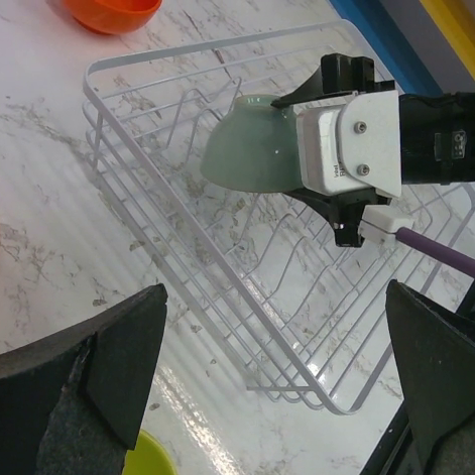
Swinging the camera left or right: which one points it more away from the lime green bowl seen at 148,464?
(1) right
(2) left
1

Reading the photo right to left like a line of Arabic text, do you come to the lime green bowl seen at 148,464 before or after the photo's centre?
(1) before
(2) after
2

